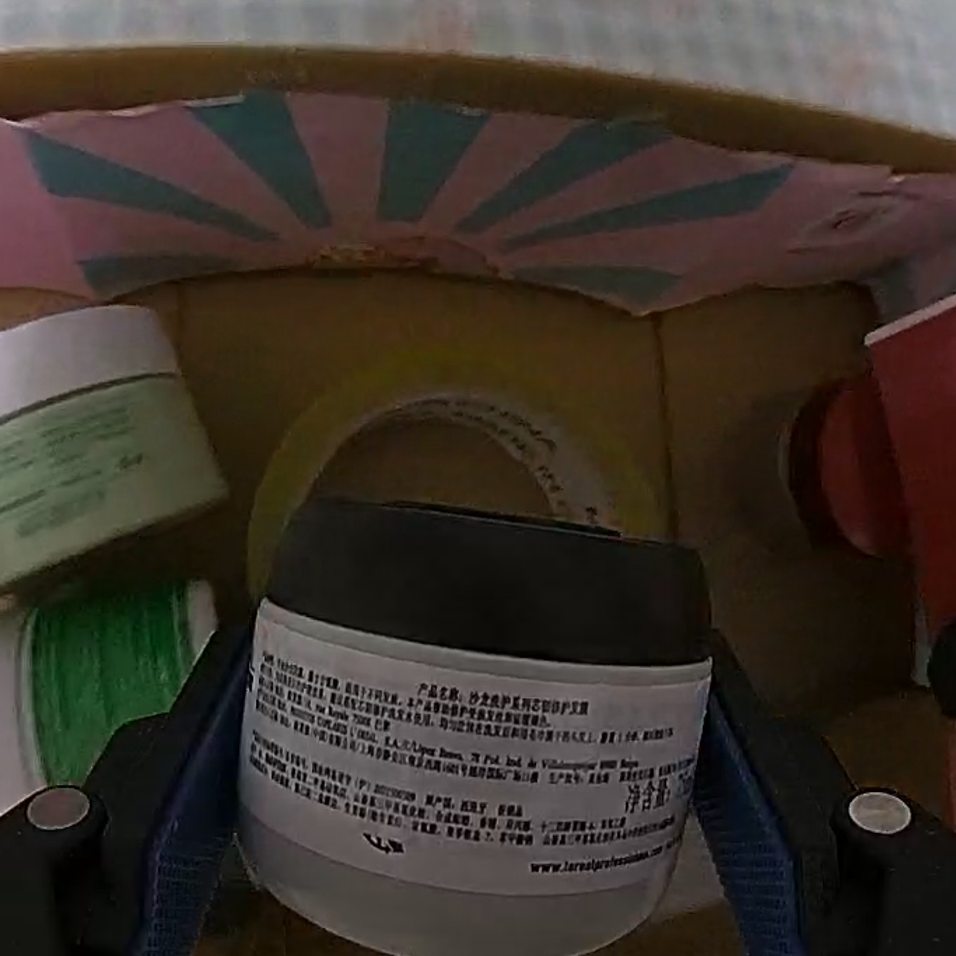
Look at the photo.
If the green-labelled jar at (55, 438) were pushed toward the left edge of the photo, would it get horizontally farther from the black lid?
yes
Scanning the image right to left, which of the black lid or the green-labelled jar would the arm reach last?
the green-labelled jar
